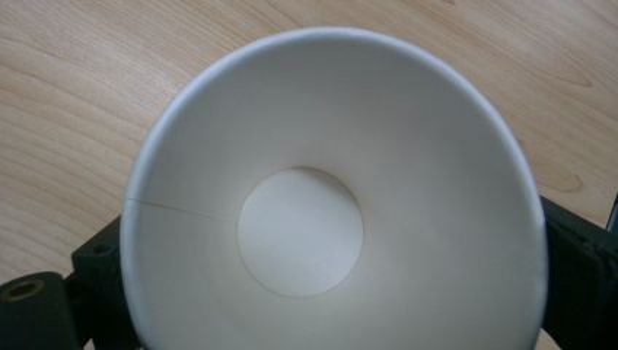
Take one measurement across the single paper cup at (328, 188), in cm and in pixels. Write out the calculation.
Physical size ≈ 8.1 cm
Edges: (127, 188), (534, 188)
Apparent size = 534 − 127 = 407 px
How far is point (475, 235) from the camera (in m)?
0.076
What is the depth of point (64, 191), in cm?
14.3
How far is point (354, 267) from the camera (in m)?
0.117
